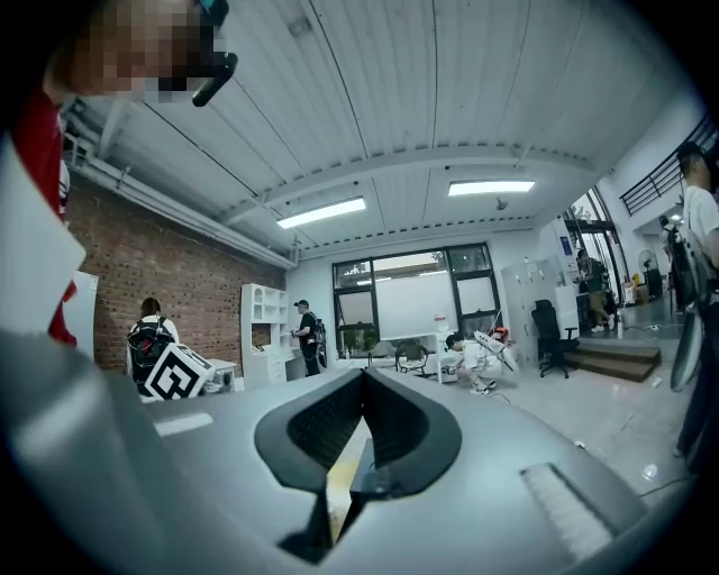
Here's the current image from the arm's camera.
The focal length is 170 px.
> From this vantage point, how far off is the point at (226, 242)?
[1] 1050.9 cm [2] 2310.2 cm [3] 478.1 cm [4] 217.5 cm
4
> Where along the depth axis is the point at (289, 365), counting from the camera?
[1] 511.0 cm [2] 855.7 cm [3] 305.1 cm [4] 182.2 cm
3
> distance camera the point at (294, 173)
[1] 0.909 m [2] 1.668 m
2
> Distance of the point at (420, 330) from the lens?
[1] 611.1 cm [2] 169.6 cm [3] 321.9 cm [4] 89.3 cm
3
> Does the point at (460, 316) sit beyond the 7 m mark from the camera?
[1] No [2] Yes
1
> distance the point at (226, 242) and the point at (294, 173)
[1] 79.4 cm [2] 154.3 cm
2
